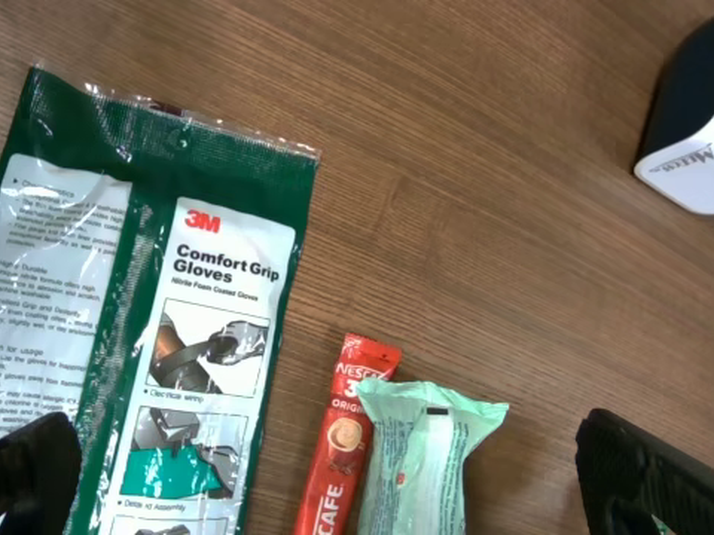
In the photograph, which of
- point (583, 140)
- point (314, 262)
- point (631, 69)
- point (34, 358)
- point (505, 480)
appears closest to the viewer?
point (34, 358)

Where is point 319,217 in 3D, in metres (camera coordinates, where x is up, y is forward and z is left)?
(0.026, 0.256, 0.020)

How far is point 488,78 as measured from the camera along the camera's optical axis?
0.30 meters

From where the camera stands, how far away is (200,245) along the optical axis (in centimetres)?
21.7

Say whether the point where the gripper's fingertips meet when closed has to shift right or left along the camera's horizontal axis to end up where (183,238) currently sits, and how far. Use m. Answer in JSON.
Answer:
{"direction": "left", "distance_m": 0.072}

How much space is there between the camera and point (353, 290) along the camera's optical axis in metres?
0.26

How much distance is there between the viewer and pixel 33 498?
0.08 m

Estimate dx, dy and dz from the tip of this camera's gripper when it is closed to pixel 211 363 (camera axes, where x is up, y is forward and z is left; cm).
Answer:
(-1.0, 12.1, 6.0)

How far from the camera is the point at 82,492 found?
193 mm

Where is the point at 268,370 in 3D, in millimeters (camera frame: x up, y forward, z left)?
(-50, 233, 43)

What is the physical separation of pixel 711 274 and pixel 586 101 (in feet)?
0.55

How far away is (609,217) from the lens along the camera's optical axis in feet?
1.10

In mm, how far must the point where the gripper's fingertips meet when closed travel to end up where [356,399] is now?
151

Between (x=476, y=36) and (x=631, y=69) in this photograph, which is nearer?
(x=476, y=36)

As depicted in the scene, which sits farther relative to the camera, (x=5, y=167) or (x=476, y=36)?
(x=476, y=36)

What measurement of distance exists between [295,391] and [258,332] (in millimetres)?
41

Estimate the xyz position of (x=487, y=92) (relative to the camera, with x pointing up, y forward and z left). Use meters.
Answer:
(0.108, 0.303, -0.080)

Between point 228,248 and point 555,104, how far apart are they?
0.777ft

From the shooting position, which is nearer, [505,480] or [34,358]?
[34,358]

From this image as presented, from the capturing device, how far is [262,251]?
0.761ft

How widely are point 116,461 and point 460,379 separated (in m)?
0.18

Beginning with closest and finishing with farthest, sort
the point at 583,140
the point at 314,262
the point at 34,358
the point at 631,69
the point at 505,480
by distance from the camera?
1. the point at 34,358
2. the point at 314,262
3. the point at 505,480
4. the point at 583,140
5. the point at 631,69

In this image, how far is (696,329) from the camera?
14.38 inches

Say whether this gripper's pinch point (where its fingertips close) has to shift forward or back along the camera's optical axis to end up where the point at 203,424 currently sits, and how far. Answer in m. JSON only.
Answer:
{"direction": "forward", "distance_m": 0.119}

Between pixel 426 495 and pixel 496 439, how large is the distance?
81mm

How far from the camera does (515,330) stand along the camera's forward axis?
302 millimetres

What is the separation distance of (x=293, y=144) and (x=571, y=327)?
0.21 metres
